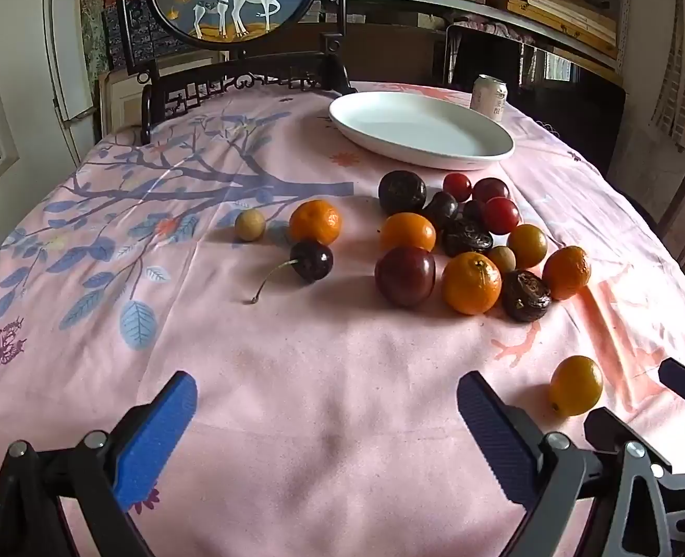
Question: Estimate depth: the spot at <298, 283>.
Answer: ~217mm

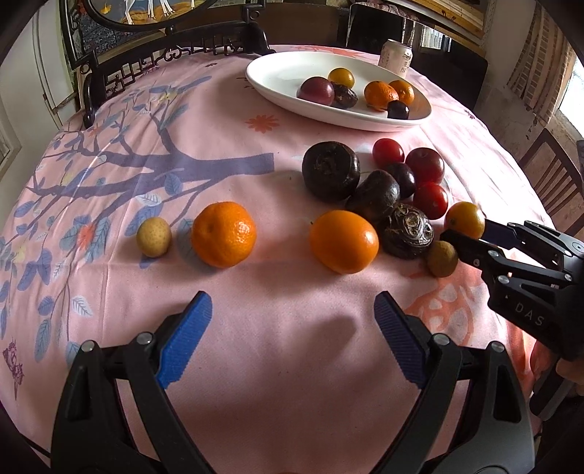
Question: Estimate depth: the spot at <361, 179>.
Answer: ~178mm

